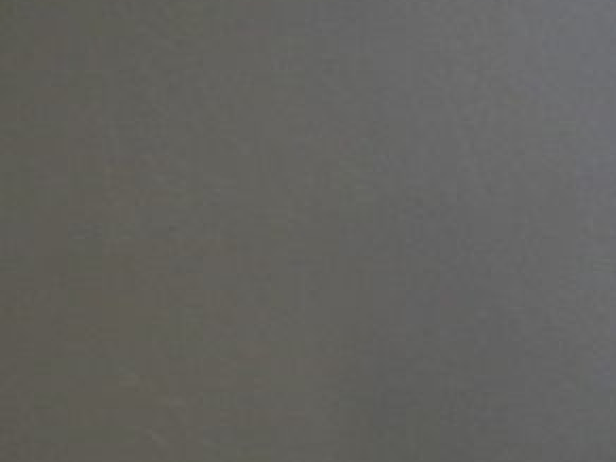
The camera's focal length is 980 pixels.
Operator: If you measured straight from the spot at (515, 371) to the spot at (460, 18) with a ruler, what would you get?
(A) 100 millimeters
(B) 48 millimeters
(C) 24 millimeters
Robot: A
Operator: What's the distance to the spot at (526, 185) from the camera position?
(A) 262 millimeters
(B) 858 millimeters
(C) 144 millimeters
(D) 474 millimeters
Robot: A
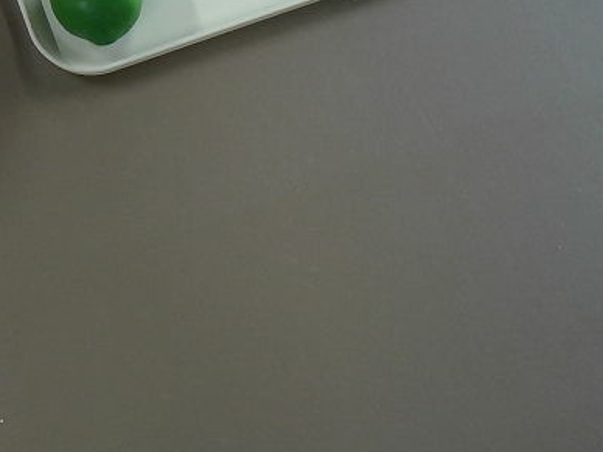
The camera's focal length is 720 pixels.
Operator: If you measured straight from the spot at (373, 213) to the spot at (314, 5) with a ruler, what would you get?
(A) 58 millimeters
(B) 126 millimeters
Robot: B
Operator: What's the distance to the spot at (257, 312) from the camera position?
(A) 214 millimeters
(B) 386 millimeters
Robot: B
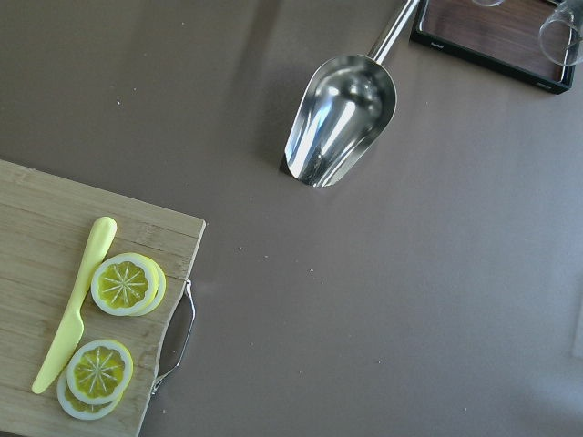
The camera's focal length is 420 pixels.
Operator: If you measured straight from the spot at (386, 35) to the spot at (168, 30) with a ruler, what would you get?
(A) 244 millimeters
(B) 344 millimeters
Robot: A
Operator: What's the distance to the spot at (298, 424) from the camera position?
(A) 231 millimeters
(B) 801 millimeters
(C) 431 millimeters
(D) 124 millimeters
Robot: C
